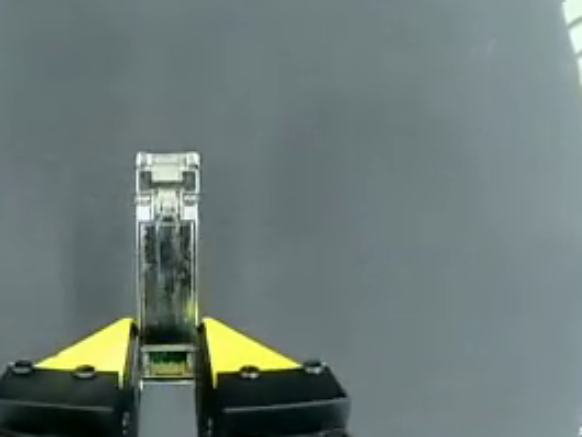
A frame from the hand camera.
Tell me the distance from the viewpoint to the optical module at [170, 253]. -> 4.5 in.
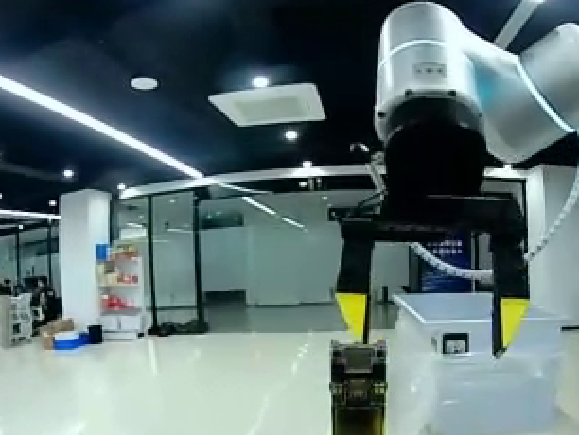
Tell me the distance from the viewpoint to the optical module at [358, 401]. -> 3.7 in.
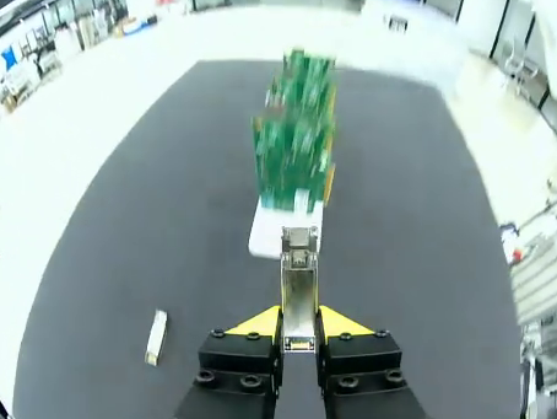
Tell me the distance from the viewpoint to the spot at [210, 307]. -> 10.1 in.
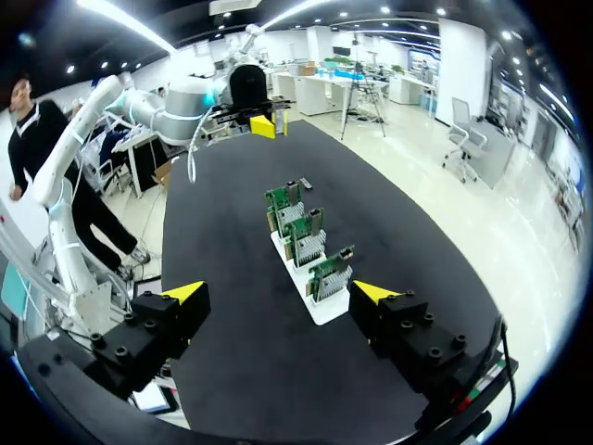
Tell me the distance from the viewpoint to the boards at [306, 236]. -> 11.9 in.
